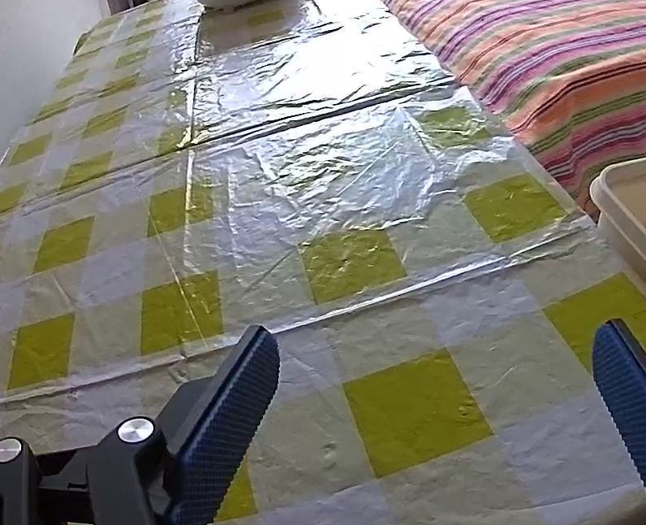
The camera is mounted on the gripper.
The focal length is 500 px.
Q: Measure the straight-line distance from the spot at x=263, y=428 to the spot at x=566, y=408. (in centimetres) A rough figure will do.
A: 14 centimetres
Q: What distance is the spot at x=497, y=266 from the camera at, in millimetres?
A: 274 millimetres
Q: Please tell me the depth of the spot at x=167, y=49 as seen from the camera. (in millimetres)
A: 682 millimetres
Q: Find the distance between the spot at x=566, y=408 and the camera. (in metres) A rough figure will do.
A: 0.20 metres
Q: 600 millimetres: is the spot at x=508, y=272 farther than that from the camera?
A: No
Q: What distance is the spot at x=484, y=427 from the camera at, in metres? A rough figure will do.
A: 0.21 metres
